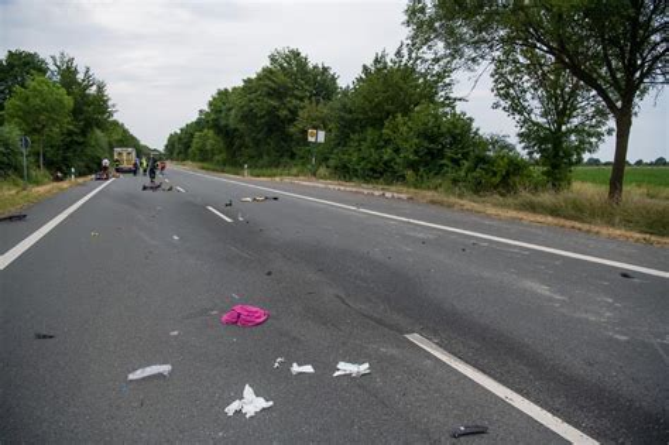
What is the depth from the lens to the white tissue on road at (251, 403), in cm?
312.1
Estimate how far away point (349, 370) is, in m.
3.62
